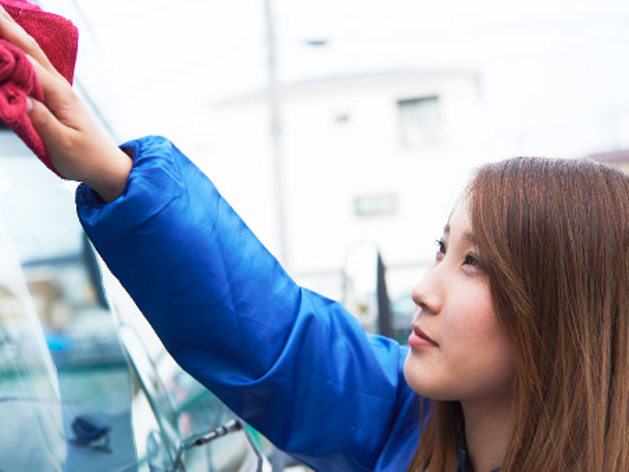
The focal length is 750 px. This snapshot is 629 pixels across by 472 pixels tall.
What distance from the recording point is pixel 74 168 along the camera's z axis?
858mm

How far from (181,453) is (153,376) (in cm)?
14

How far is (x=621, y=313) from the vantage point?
0.99 meters

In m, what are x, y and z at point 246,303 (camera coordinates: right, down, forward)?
(-0.09, 0.09, 1.04)

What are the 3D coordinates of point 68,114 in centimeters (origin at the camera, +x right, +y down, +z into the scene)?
(-28, -14, 85)

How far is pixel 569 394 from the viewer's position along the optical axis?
3.23 ft

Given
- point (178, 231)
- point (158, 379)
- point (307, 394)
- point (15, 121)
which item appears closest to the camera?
point (15, 121)

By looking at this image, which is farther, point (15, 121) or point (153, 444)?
point (153, 444)

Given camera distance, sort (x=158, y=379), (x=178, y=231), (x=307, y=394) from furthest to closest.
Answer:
(x=158, y=379) → (x=307, y=394) → (x=178, y=231)

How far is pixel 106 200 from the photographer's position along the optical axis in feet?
3.01

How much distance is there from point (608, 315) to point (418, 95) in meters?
17.1

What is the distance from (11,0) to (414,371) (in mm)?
667

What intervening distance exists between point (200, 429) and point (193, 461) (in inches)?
4.9

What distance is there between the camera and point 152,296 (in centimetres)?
97

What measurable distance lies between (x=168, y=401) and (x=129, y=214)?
561 millimetres

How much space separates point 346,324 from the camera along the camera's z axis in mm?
1207

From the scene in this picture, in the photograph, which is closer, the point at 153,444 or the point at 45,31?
the point at 45,31

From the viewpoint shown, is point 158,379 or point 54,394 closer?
point 54,394

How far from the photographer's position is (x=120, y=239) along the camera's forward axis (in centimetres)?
90

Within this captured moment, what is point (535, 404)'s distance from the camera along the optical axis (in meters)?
0.99

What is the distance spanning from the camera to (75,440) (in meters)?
1.01

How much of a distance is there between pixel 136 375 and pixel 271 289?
30 centimetres

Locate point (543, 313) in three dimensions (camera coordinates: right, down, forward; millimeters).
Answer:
(294, 99, 977)
